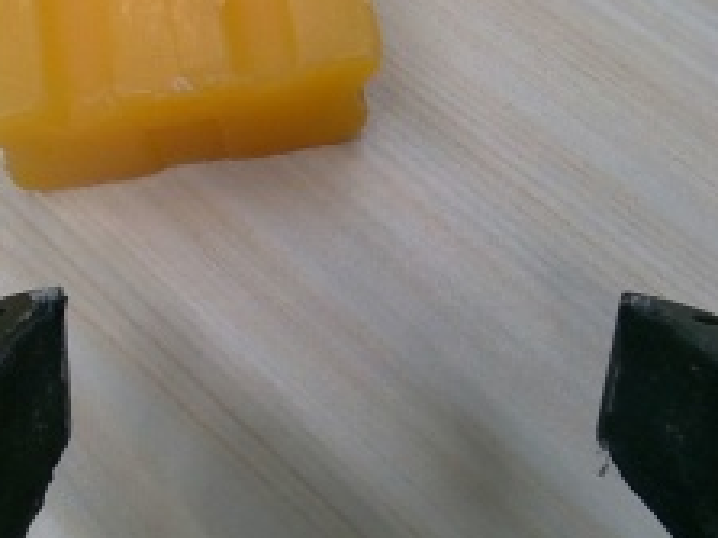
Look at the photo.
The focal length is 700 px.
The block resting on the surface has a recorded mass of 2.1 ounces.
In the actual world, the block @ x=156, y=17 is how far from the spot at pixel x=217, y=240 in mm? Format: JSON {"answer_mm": 43}
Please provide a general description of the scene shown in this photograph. A yellow-orange block with a ridged top rests on a pale surface with a streaked, wood-like grain. The block is partly cut off at the upper left of the view. Two dark gripper fingers are visible at the lower left and right edges, with empty surface between them.
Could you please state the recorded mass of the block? The recorded mass of the block is 2.1 ounces.
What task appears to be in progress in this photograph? The gripper appears to be positioned to approach or pick up the block on the surface.
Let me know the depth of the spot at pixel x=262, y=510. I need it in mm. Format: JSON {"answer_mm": 124}
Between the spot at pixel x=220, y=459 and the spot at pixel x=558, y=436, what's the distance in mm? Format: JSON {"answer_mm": 62}
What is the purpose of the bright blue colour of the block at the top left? The block is yellow-orange, not blue.
